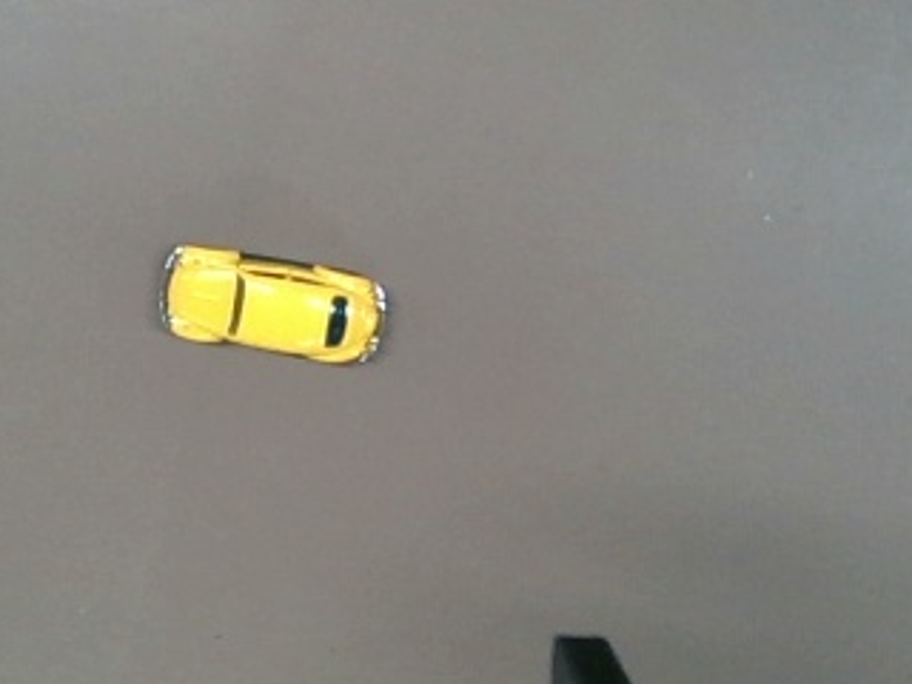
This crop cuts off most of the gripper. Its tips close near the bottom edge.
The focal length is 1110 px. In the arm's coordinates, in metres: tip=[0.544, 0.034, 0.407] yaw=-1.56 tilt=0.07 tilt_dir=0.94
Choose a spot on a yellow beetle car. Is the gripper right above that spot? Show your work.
Yellow beetle car: at (317, 312)
Going straight down, the gripper lands at: (325, 325)
Error right in the image ≈ -0.004 m
Error up in the image ≈ 0.006 m
Image right, in the arm's axes = (cos(yaw), sin(yaw)) = (cos(-1.56), sin(-1.56)) = (0.011, -1.000)
Image up, in the arm's axes = (-sin(yaw), cos(yaw)) = (1.000, 0.011)
Move = error right * image right + error up * image up = -0.004 * (0.011, -1.000) + 0.006 * (1.000, 0.011) = (0.006, 0.004) m
Target = tip + move = (0.544, 0.034) + (0.006, 0.004) = (0.550, 0.038) m
Length of the move = sqrt(0.006^2 + 0.004^2) = 0.007 m
Lined up (within 0.02 m)? 0.007 < 0.02, so yes
